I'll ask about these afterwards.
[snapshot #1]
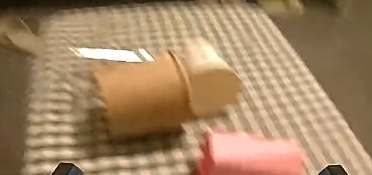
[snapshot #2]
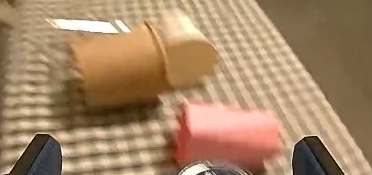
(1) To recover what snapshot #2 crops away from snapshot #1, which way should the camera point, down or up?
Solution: Up
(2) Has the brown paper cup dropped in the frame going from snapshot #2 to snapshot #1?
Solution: Yes
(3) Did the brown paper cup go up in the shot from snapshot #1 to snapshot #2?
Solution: Yes
